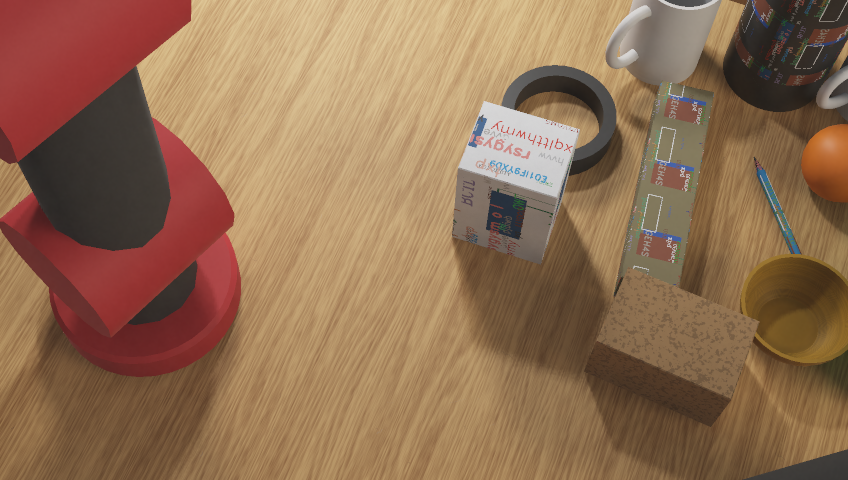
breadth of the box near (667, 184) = 5 cm
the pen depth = 96 cm
